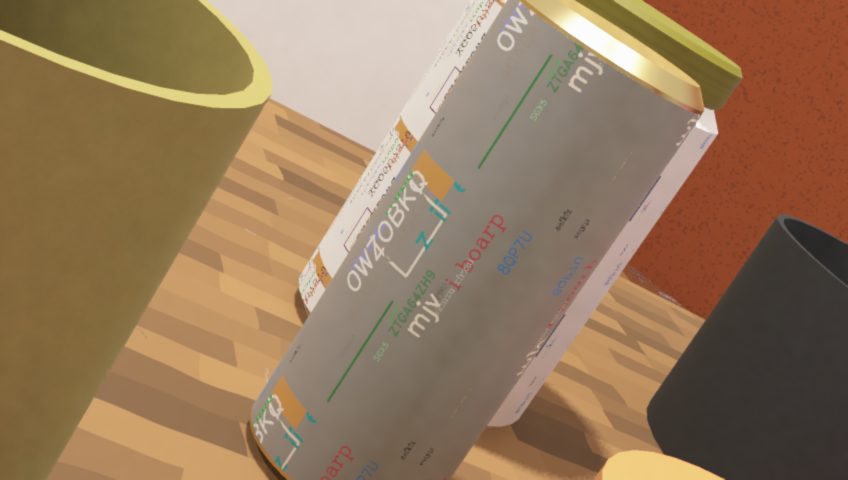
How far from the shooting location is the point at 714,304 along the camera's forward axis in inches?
149.07

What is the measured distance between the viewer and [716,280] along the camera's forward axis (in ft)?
12.419

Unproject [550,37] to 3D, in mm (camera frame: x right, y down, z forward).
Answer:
(28, -44, 285)

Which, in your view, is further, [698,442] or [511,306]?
[698,442]

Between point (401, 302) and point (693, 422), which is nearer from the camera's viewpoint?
point (401, 302)

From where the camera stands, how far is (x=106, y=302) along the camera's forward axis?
166 millimetres

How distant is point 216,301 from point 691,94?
16.7cm

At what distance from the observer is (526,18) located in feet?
0.951

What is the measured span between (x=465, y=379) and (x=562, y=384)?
208 mm

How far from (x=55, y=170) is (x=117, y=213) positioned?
12 mm

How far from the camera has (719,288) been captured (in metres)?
3.780

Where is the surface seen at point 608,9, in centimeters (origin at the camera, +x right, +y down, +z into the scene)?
(5.2, -6.5, 36.5)

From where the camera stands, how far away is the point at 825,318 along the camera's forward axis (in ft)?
1.507

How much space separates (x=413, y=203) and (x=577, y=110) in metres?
0.045

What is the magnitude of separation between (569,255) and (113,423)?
0.368 ft

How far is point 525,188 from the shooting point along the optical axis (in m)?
0.289

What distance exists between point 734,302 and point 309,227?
167 millimetres

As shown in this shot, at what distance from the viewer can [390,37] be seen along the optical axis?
184.9 centimetres

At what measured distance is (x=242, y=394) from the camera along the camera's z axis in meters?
0.350

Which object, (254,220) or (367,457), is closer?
(367,457)

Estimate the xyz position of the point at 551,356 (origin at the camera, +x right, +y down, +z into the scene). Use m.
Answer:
(0.040, 0.037, 0.410)
